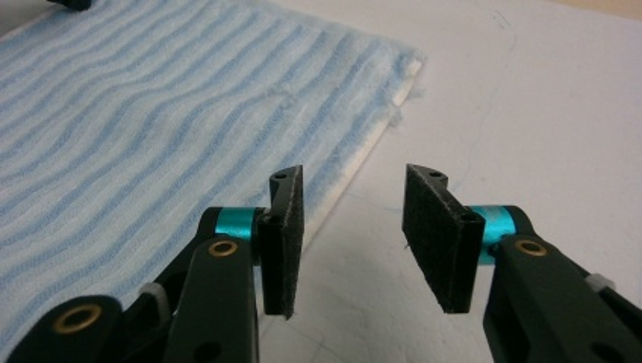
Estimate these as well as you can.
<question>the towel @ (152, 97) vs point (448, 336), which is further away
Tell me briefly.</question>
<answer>I think the towel @ (152, 97).</answer>
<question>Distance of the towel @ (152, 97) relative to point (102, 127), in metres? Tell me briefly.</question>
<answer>I'd say 0.031 m.</answer>
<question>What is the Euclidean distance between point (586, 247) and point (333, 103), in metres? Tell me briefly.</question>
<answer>I'd say 0.131 m.</answer>
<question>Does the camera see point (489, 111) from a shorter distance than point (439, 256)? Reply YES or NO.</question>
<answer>NO</answer>
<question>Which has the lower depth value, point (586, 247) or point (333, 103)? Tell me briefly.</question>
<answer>Looks like point (586, 247).</answer>
